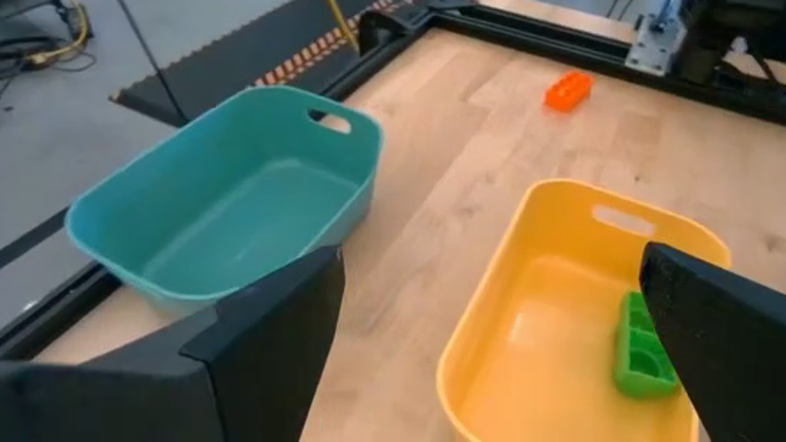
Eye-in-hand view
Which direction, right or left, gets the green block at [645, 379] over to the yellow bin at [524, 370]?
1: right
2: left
2
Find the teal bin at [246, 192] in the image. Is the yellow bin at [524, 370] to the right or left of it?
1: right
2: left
1
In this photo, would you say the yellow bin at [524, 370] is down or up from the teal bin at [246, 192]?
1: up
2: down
2
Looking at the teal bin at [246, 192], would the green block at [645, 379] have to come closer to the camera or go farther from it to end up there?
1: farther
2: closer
1
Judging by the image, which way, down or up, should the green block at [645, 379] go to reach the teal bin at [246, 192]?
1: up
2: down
1
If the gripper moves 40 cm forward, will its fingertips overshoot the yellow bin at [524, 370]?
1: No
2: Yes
2
